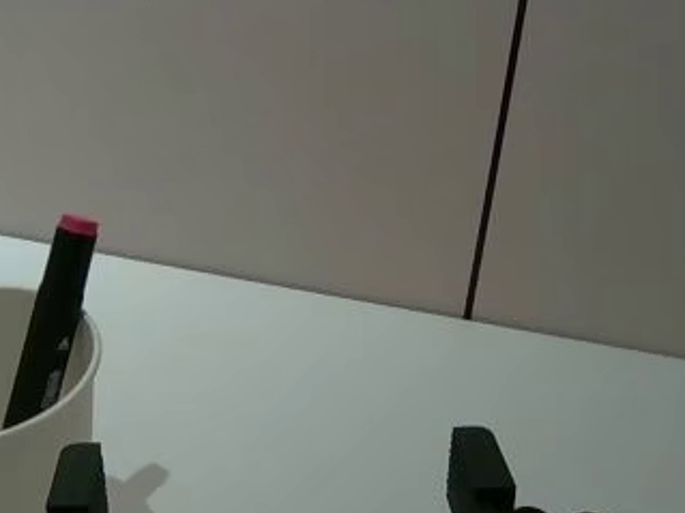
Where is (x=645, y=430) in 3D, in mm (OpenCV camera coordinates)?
(156, 90, 462)

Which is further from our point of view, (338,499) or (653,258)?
(653,258)

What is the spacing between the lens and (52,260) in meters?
0.301

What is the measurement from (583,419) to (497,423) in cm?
4.7

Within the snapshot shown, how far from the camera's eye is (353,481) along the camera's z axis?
1.346 ft

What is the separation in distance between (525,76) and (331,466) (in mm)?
221

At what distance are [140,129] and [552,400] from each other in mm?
282

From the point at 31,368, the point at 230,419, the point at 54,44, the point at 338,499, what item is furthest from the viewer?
the point at 54,44

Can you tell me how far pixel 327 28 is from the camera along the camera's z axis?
449mm

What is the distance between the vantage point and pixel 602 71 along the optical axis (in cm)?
43.5

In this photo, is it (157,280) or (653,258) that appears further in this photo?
(157,280)

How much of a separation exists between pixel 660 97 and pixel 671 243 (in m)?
0.085

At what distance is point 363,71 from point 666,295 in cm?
21.1

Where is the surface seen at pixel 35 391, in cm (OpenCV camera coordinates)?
(-11.2, 5.0, 30.2)

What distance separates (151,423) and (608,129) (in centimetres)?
28.0

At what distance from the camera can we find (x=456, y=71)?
449 millimetres

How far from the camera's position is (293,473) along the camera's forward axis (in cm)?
41.1

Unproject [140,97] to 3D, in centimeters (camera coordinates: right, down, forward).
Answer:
(-12.0, -9.5, 49.0)

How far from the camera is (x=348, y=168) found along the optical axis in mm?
491

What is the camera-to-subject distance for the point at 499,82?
1.470 feet

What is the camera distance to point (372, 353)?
49.3cm

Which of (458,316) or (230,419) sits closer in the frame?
(230,419)

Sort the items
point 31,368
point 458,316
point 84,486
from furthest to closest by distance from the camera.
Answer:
point 458,316 → point 31,368 → point 84,486
